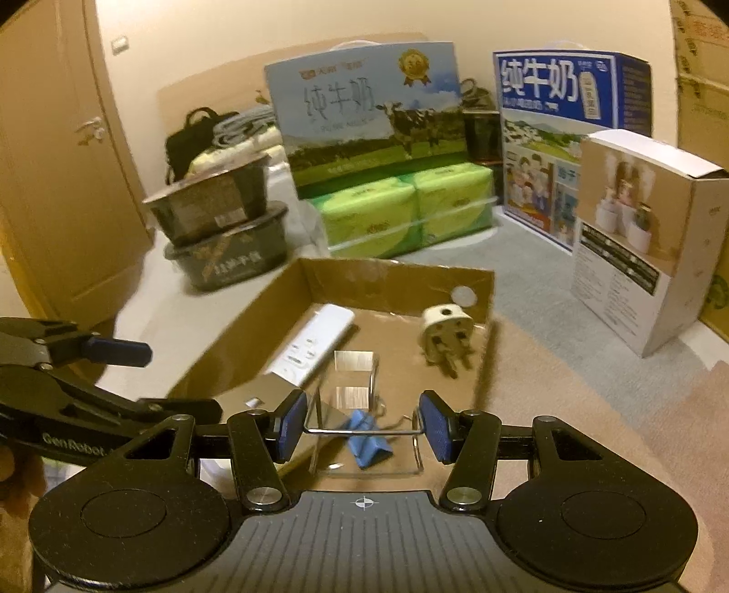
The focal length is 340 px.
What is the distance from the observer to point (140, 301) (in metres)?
0.528

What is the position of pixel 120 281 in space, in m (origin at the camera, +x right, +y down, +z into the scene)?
(-1.273, -0.180, 1.453)

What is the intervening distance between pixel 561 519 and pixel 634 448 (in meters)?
0.235

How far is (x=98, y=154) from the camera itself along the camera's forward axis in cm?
109.5

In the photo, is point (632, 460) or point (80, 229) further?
point (80, 229)

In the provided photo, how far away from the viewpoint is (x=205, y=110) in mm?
1149

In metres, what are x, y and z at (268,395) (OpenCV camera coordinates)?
(-0.076, 0.063, 0.258)

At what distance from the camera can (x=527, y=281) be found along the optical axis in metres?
0.375

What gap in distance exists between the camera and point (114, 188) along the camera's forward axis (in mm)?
1212

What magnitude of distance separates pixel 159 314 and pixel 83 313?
5.199ft

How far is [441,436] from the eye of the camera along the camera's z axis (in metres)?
0.099

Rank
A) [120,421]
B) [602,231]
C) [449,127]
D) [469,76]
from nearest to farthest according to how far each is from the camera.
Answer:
[120,421] → [602,231] → [449,127] → [469,76]

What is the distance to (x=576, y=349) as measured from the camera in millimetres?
280

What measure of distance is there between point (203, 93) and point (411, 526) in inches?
63.41

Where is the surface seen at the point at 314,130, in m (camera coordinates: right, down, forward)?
(-0.065, -0.243, 0.398)

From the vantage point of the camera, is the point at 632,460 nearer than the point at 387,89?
Yes

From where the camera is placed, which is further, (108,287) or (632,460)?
(108,287)

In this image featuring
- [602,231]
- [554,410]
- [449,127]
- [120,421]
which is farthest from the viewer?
[449,127]

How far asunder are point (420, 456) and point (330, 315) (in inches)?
6.80

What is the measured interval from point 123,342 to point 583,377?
14.73 inches

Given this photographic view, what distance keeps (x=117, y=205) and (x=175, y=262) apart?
128.4cm

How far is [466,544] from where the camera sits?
4.4 cm

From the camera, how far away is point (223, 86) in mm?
1129
